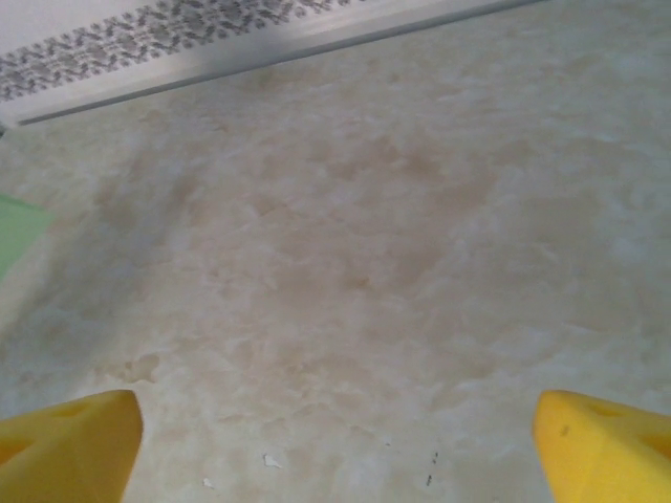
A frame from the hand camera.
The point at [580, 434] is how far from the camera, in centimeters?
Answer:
7.8 cm
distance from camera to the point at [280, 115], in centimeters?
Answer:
50.5 cm
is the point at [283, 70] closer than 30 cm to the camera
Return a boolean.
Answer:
false
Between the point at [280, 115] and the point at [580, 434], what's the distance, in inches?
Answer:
19.2 in
